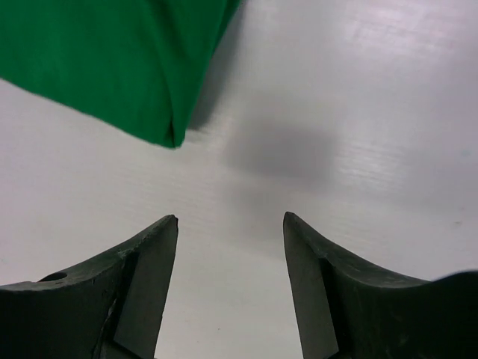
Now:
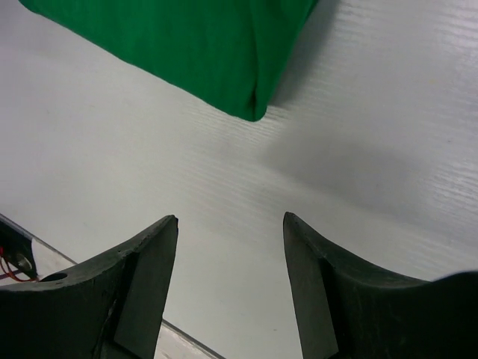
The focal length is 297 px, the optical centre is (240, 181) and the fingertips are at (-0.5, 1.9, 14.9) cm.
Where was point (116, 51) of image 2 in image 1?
[19, 85]
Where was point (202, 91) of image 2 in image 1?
[120, 122]
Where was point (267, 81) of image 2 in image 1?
[181, 116]
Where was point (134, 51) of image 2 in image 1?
[42, 85]
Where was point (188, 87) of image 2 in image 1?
[105, 119]
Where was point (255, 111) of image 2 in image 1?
[174, 140]
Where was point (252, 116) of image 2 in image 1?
[172, 144]
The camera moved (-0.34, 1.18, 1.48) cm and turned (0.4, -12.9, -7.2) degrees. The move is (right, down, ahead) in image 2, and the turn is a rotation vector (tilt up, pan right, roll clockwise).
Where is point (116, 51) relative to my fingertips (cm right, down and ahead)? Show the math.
Match in image 1: (19, 85)
Lens distortion: small
Without the rotation = (19, 85) rotated by (-0.4, 12.9, 7.2) degrees = (121, 79)
Shift in y = 79 - 51 = 28 px
Pixels from centre = 79 - 181 = -102 px
Depth = (focal length · move down - pixels from centre · move ahead) / shift = (297 · 1.18 - (-102) · 1.48) / 28 = (350.46 - (-150.96)) / 28 = 501.42 / 28 = 17.9 cm
Right of the camera = (x - centre x) · depth / focal length = (116 - 240) · 17.9 / 297 = -7.5 cm
Down from the camera = (y - centre y) · depth / focal length = (51 - 181) · 17.9 / 297 = -7.8 cm
From the fingertips = (right, down, depth) - fingertips = (-7.5, -7.8, 17.9) - (-0.5, 1.9, 14.9) = (-7.0, -9.7, 3.0) cm
Between the fingers? no
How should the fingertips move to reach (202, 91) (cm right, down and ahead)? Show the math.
Match in image 1: (120, 122)
Lens distortion: small
Without the rotation = (120, 122) rotated by (-0.4, 12.9, 7.2) degrees = (200, 118)
Shift in y = 118 - 91 = 27 px
Pixels from centre = 118 - 181 = -63 px
Depth = (focal length · move down - pixels from centre · move ahead) / shift = (297 · 1.18 - (-63) · 1.48) / 27 = (350.46 - (-93.24)) / 27 = 443.7 / 27 = 16.4 cm
Right of the camera = (x - centre x) · depth / focal length = (202 - 240) · 16.4 / 297 = -2.1 cm
Down from the camera = (y - centre y) · depth / focal length = (91 - 181) · 16.4 / 297 = -5.0 cm
From the fingertips = (right, down, depth) - fingertips = (-2.1, -5.0, 16.4) - (-0.5, 1.9, 14.9) = (-1.6, -6.9, 1.5) cm
Between the fingers? no
